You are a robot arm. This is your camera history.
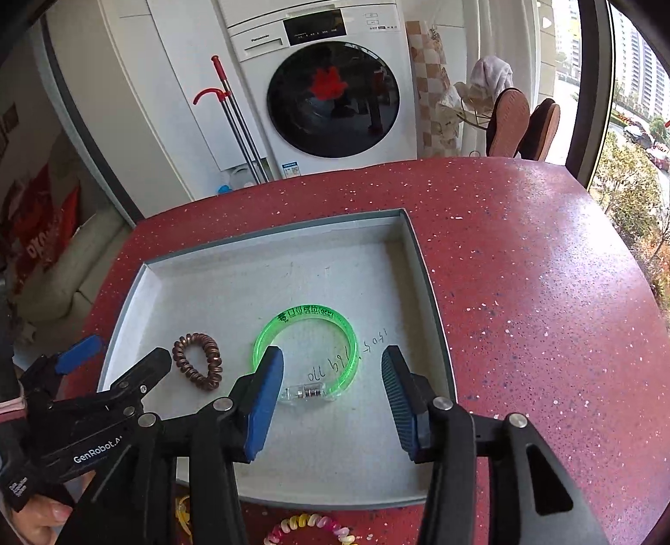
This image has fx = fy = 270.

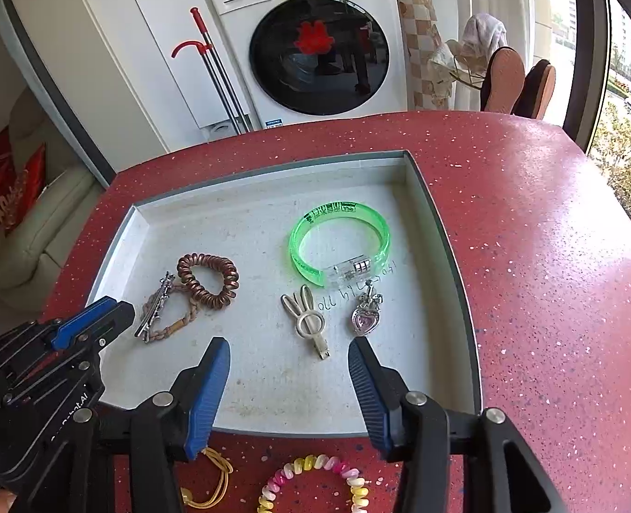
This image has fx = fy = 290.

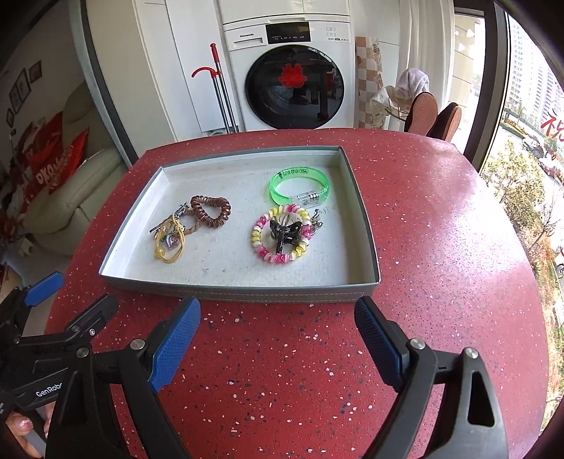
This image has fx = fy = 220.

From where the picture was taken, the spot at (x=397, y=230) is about 22 cm away.
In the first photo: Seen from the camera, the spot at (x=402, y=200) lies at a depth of 28 cm.
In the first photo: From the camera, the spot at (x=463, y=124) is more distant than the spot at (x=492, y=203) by 58 cm.
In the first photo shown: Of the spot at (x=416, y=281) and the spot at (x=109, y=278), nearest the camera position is the spot at (x=416, y=281).
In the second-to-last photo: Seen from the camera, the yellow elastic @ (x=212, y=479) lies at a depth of 13 cm.
